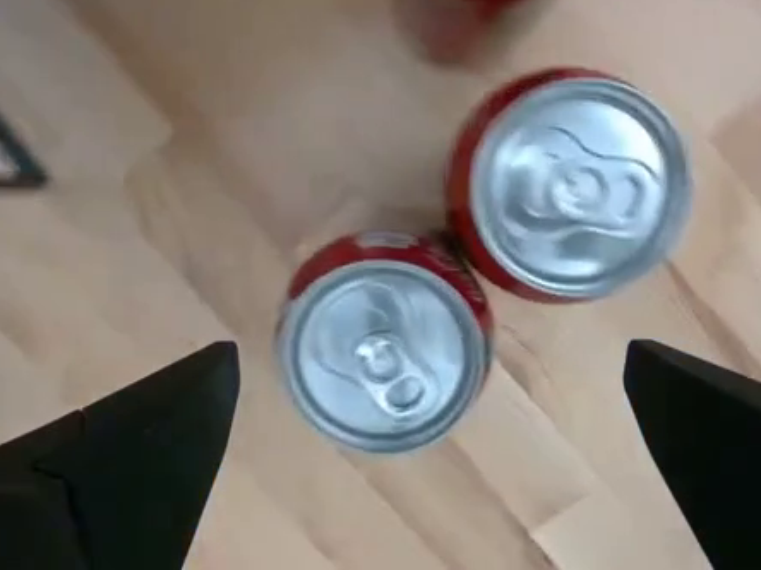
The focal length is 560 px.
[request] Which is nearer to bumping into the bottom border of the picture: the red can at pixel (468, 11) or the Diet Coke can at pixel (384, 331)?
[reply] the Diet Coke can
[request] If a photographer sorted just the red can at pixel (468, 11) and the Diet Coke can at pixel (384, 331) into near and far layers, would the red can at pixel (468, 11) go in the foreground or the background?
[reply] the background
[request] Reading the picture as a north-up map, is the Diet Coke can at pixel (384, 331) further south than the red can at pixel (468, 11)?
[reply] yes
[request] If depth is the z coordinate along the optical axis, pointing away from the lens, is the depth of the Diet Coke can at pixel (384, 331) higher than that of the red can at pixel (468, 11)?
[reply] no
